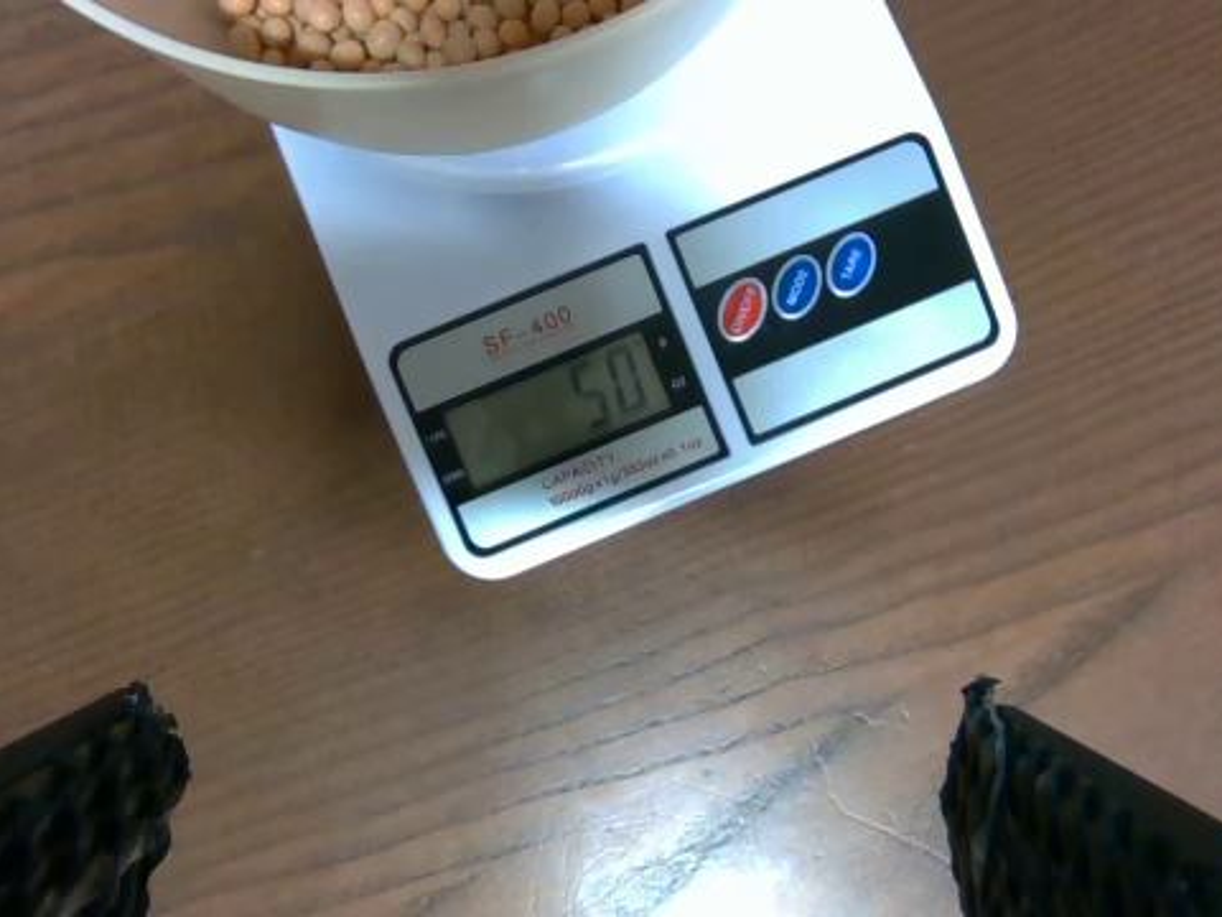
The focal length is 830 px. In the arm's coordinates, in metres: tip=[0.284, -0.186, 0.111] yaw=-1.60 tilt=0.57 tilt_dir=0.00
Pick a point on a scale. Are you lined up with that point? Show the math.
Scale: at (660, 294)
Where the gripper would land: (573, 641)
Error right in the image: about 0.021 m
Error up in the image: about 0.085 m
Image right, in the arm's axes = (cos(yaw), sin(yaw)) = (cos(-1.60), sin(-1.60)) = (-0.029, -1.000)
Image up, in the arm's axes = (-sin(yaw), cos(yaw)) = (1.000, -0.029)
Move = error right * image right + error up * image up = 0.021 * (-0.029, -1.000) + 0.085 * (1.000, -0.029) = (0.084, -0.023) m
Target = tip + move = (0.284, -0.186) + (0.084, -0.023) = (0.368, -0.209) m
Distance to move = sqrt(0.084^2 + (-0.023)^2) = 0.087 m
Lined up (within 0.02 m)? 0.087 >= 0.02, so no
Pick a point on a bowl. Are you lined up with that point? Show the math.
Bowl: at (479, 105)
Where the gripper would land: (573, 641)
Error right in the image: about -0.015 m
Error up in the image: about 0.093 m
Image right, in the arm's axes = (cos(yaw), sin(yaw)) = (cos(-1.60), sin(-1.60)) = (-0.029, -1.000)
Image up, in the arm's axes = (-sin(yaw), cos(yaw)) = (1.000, -0.029)
Move = error right * image right + error up * image up = -0.015 * (-0.029, -1.000) + 0.093 * (1.000, -0.029) = (0.093, 0.012) m
Target = tip + move = (0.284, -0.186) + (0.093, 0.012) = (0.377, -0.174) m
Distance to move = sqrt(0.093^2 + 0.012^2) = 0.094 m
Lined up (within 0.02 m)? 0.094 >= 0.02, so no
